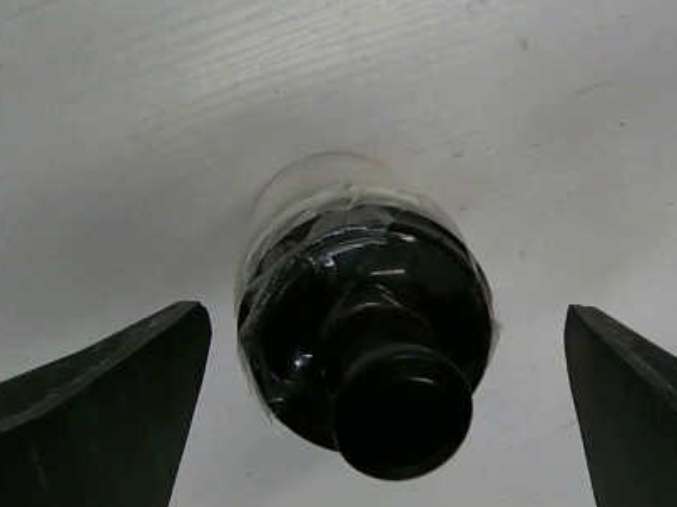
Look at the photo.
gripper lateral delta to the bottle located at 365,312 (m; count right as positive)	-0.003
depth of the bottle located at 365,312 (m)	0.134
